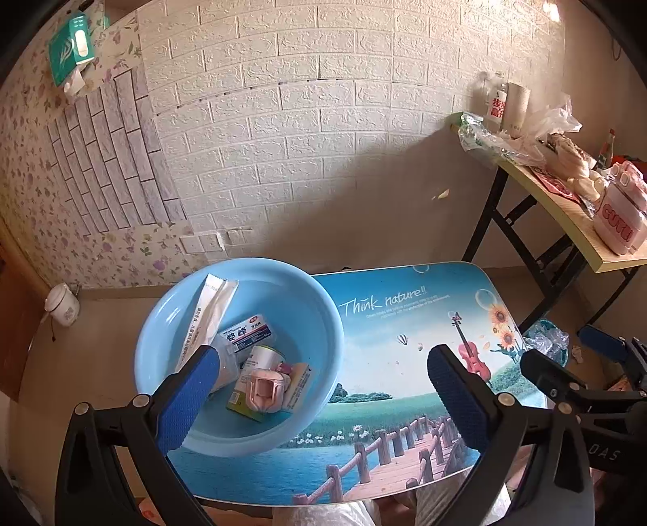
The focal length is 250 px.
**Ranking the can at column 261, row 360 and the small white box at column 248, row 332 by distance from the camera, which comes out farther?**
The small white box sits farther back.

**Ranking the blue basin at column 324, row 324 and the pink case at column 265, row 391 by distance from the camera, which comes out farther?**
The blue basin sits farther back.

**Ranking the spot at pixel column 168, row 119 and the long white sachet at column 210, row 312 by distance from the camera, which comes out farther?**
The spot at pixel column 168, row 119 sits farther back.

